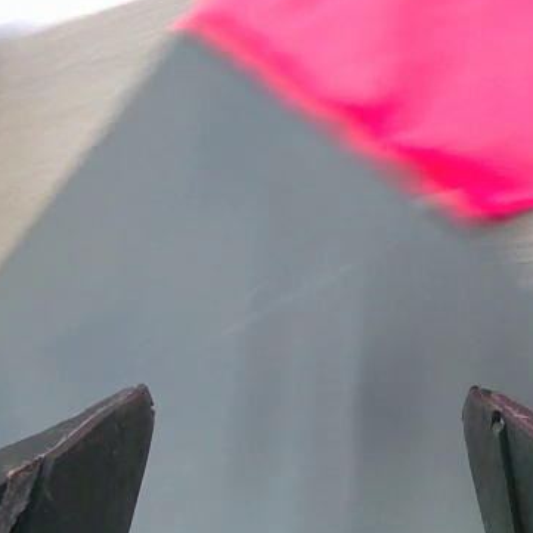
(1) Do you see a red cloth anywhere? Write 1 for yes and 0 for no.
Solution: 1
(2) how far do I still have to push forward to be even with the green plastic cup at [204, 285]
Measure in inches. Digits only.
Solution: can't see any green plastic cup
